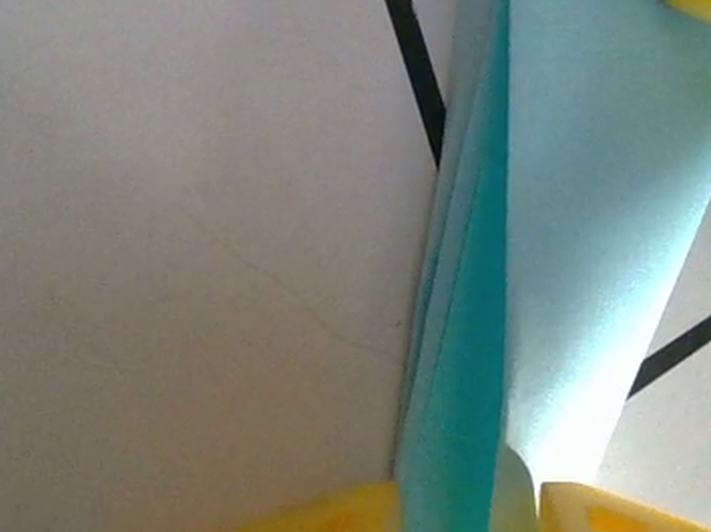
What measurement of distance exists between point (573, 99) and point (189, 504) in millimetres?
66

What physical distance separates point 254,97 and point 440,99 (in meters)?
0.025

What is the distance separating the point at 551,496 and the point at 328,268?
0.036m

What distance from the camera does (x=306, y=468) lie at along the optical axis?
0.305 feet

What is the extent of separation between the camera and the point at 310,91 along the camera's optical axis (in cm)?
9.3

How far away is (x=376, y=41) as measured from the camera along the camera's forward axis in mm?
96

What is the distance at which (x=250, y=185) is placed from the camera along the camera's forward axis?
0.090 meters

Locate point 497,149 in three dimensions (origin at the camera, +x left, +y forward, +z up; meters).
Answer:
(-0.018, 0.098, 0.015)

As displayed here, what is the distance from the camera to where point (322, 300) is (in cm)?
9.4

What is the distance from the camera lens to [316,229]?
0.093 meters

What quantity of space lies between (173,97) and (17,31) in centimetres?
1.5

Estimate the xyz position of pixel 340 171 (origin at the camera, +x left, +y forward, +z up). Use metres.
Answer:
(0.002, 0.095, 0.011)

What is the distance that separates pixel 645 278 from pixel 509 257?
2.3cm

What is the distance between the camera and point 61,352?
81 mm

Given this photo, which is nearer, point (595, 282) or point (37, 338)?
point (37, 338)

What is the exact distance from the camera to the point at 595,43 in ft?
0.325

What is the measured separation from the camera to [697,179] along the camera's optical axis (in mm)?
107

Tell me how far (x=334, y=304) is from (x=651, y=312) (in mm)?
49

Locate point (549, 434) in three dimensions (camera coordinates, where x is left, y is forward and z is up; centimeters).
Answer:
(-2.6, 10.4, -2.2)

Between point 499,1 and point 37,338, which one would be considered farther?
point 499,1
